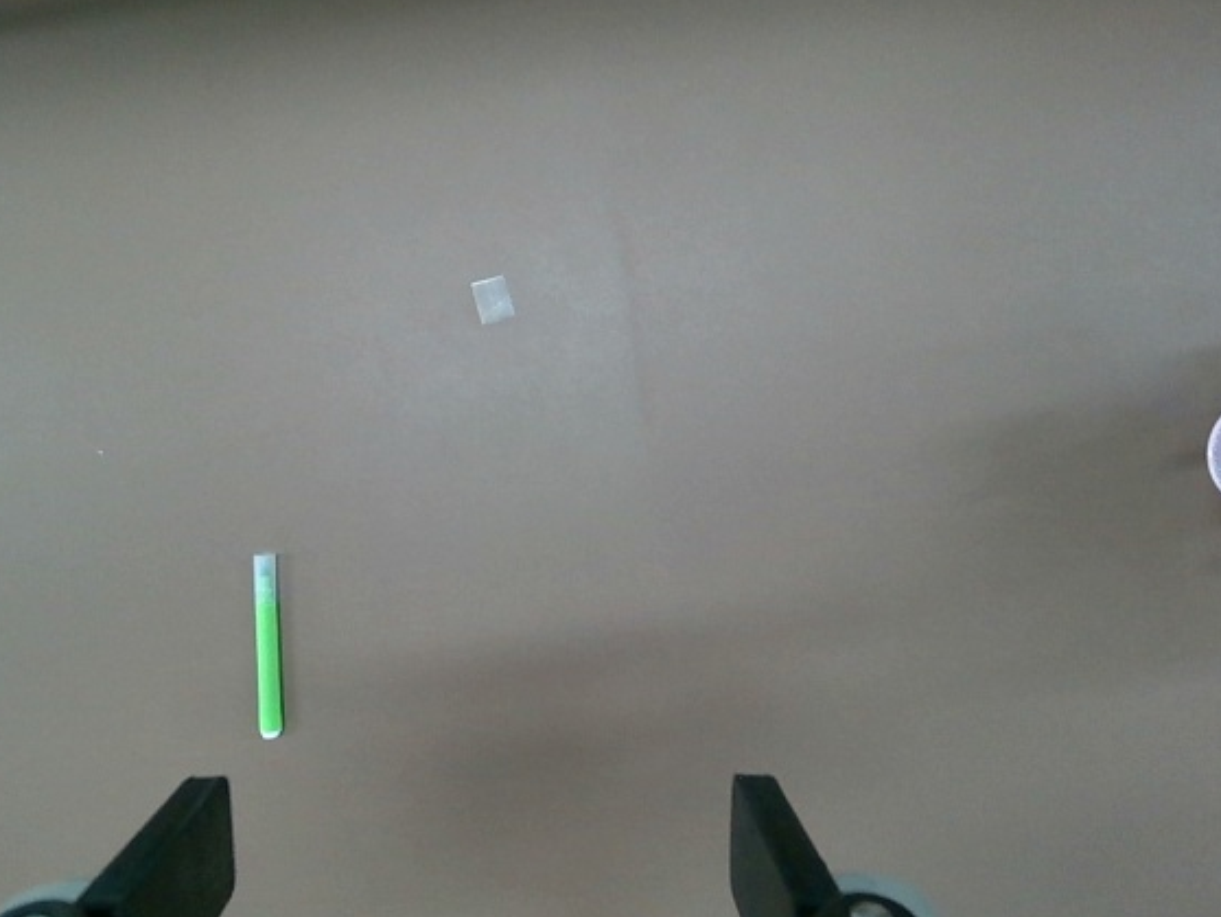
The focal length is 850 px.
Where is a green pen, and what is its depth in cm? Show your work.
Pixel: (263, 563)
Edge pixels: (263, 554), (271, 738)
Apparent size = √((271 - 263)² + (738 - 554)²) = 184 px
Physical size ≈ 12.7 cm
Distance from the camera = focal length · physical size / apparent size = 850 · 12.7 / 184 = 58.7 cm
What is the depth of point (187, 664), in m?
0.591
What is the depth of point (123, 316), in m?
0.588
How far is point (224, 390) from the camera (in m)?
0.586
